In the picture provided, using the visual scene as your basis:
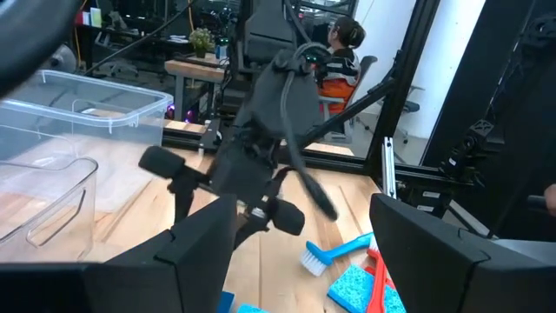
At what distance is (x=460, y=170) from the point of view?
707mm

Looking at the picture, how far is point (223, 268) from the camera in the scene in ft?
0.295

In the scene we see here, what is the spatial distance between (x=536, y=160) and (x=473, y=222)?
0.648 m

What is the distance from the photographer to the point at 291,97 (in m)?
0.253

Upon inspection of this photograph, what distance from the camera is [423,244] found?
73 millimetres

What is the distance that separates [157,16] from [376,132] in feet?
13.487

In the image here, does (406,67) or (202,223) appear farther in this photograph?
(406,67)

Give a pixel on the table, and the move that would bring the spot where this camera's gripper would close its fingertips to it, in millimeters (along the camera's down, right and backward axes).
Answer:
(287, 209), offset (37, -2, -210)

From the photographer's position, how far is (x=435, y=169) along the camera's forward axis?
74.9 centimetres

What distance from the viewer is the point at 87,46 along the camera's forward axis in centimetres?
367.3

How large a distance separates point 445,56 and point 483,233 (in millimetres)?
2247

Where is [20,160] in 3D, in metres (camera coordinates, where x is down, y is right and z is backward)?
(0.001, -0.342, -0.367)

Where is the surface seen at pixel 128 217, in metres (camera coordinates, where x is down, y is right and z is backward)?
(0.084, -0.218, -0.402)

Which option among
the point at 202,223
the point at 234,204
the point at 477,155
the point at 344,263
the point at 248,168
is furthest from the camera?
the point at 477,155

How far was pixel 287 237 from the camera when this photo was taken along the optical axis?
0.427 metres

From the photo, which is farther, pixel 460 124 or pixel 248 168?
pixel 460 124

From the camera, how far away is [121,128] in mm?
355

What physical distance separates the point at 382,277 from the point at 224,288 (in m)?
0.201
